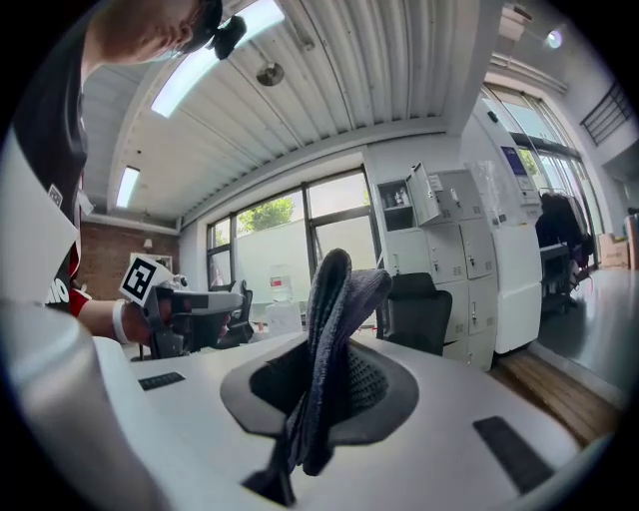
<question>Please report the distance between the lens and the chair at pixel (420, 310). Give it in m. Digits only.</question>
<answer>0.89</answer>
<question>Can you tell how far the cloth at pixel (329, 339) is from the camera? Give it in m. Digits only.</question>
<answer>0.08</answer>
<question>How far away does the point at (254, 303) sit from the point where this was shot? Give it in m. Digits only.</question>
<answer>2.57</answer>
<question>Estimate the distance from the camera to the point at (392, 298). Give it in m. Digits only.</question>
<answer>1.04</answer>
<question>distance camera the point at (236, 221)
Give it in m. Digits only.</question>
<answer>2.91</answer>
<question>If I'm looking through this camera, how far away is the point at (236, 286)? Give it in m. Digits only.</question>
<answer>2.05</answer>
